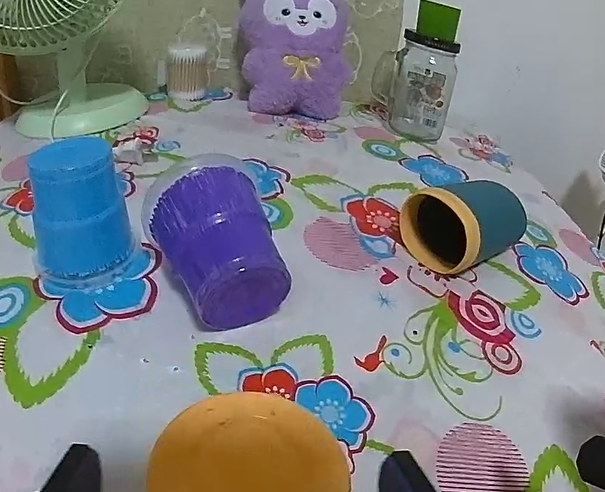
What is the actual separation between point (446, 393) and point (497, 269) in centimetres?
15.3

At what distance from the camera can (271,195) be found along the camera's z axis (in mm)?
377

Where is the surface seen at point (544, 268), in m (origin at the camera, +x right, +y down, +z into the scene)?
(0.220, 0.010, 0.365)

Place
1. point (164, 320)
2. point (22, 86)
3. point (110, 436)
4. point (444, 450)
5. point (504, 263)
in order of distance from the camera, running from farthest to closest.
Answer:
point (22, 86) → point (504, 263) → point (164, 320) → point (444, 450) → point (110, 436)

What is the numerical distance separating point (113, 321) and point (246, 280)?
0.279ft

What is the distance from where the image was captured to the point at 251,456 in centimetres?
10.1

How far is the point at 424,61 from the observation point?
0.51 metres

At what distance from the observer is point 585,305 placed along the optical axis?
332 mm

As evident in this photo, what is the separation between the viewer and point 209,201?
23.6 centimetres

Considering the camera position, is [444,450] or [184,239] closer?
[444,450]

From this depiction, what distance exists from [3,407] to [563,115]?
2.988 ft

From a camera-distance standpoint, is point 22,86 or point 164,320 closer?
point 164,320

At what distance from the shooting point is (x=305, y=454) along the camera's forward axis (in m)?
0.10

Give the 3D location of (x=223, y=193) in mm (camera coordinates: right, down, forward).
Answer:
(-42, -29, 240)

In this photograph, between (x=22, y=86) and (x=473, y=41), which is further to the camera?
(x=473, y=41)

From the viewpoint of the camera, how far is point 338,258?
31.7cm

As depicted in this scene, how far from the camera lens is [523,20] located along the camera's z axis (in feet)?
2.01

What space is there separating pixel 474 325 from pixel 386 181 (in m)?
0.20

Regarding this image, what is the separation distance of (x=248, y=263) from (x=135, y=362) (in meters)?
0.08

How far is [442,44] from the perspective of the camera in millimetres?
492

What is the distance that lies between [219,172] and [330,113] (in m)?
0.35

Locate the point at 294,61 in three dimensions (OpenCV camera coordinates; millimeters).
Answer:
(-3, -230, 524)

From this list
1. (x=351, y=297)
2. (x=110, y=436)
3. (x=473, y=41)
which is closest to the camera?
(x=110, y=436)
